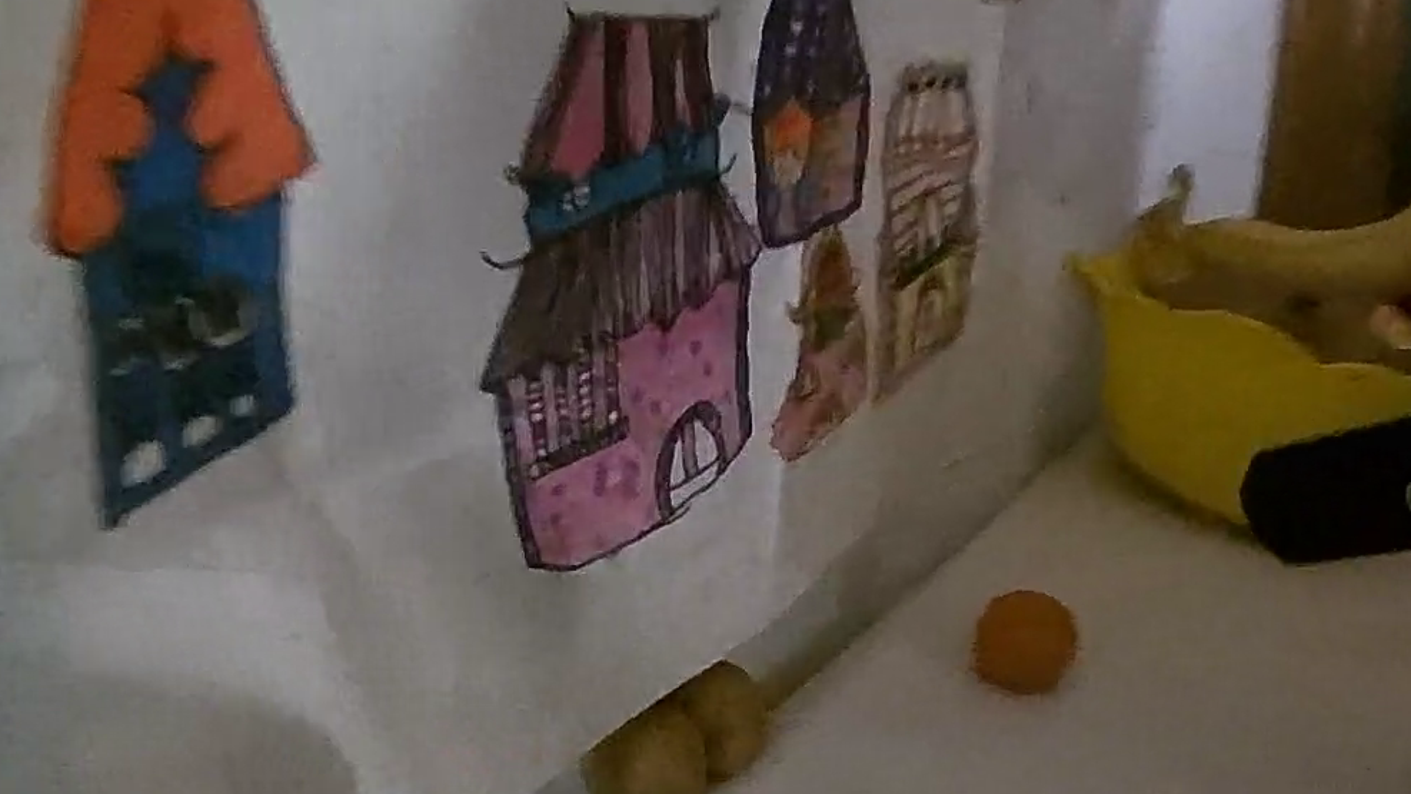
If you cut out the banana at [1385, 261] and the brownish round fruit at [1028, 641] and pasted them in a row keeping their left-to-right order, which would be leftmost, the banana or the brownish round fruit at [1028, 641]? the brownish round fruit
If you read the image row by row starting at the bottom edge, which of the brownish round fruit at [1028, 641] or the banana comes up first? the brownish round fruit
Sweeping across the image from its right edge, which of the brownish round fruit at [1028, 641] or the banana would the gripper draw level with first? the banana
